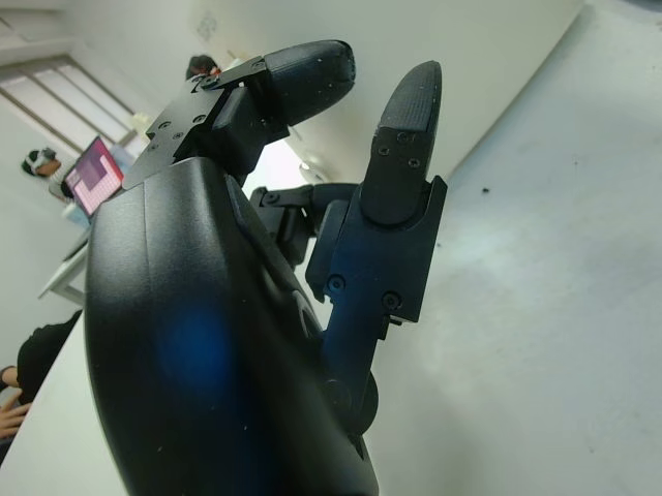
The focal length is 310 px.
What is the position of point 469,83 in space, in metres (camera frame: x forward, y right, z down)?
(0.126, 0.060, -0.064)

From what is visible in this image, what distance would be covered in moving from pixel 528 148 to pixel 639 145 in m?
0.034

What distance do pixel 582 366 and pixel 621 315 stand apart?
0.016m

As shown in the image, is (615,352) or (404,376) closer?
(615,352)

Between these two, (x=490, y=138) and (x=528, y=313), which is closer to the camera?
(x=528, y=313)

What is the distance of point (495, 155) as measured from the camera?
13.0 centimetres

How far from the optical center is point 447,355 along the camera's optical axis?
0.098m

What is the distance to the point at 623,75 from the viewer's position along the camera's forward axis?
4.30 inches

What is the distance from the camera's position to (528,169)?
0.115m

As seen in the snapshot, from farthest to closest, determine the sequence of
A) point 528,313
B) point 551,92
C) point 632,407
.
1. point 551,92
2. point 528,313
3. point 632,407

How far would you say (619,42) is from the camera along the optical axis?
4.61 inches

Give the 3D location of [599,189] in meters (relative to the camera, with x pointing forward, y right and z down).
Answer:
(0.095, 0.086, -0.016)

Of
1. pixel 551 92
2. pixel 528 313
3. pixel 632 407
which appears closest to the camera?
pixel 632 407

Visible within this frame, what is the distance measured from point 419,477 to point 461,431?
18mm

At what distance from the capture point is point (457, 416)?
8.7cm

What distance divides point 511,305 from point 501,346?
0.52 inches

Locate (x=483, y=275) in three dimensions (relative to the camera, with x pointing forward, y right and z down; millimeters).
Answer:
(105, 55, 12)

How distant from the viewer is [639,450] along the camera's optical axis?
6.0 cm

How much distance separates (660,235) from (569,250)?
0.020 metres

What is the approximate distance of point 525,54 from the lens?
12.9 centimetres

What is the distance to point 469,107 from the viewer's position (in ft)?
0.425

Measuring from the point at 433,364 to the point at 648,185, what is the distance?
0.081 m
